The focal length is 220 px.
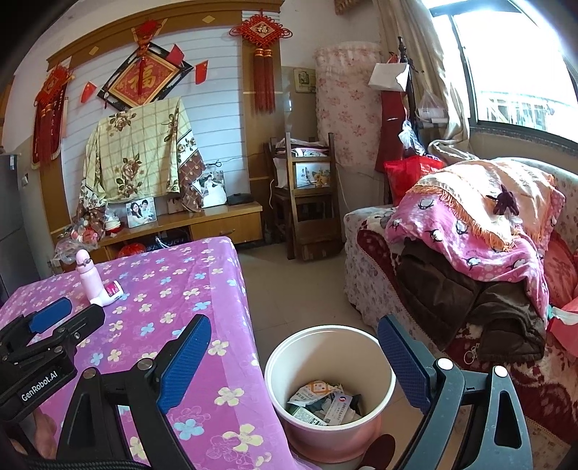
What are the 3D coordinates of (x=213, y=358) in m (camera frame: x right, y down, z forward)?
(-0.133, 0.174, 0.337)

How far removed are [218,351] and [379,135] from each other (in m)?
1.682

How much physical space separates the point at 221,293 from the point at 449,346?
0.599 m

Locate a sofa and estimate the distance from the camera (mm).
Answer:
[374,281], 820 mm

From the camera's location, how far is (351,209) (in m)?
1.675

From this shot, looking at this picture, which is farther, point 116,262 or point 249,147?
point 249,147

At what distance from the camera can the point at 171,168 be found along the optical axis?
4.368 ft

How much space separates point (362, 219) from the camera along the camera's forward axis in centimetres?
85.6

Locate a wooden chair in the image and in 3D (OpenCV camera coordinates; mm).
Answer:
[307,203], at (123, -406, 1646)

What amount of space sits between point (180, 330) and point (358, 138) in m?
1.661

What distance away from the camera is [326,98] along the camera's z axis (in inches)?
55.73

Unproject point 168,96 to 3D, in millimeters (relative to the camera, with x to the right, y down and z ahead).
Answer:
(-1000, -1308, 1255)

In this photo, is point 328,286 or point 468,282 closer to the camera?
point 468,282

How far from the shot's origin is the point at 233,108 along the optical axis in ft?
4.947

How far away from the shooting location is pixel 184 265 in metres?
0.677

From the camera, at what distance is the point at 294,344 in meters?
0.492

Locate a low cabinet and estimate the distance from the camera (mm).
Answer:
(202, 224), 1487 mm

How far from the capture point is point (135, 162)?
1.281 m

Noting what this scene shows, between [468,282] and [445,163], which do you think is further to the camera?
[445,163]

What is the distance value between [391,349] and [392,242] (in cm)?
61.4
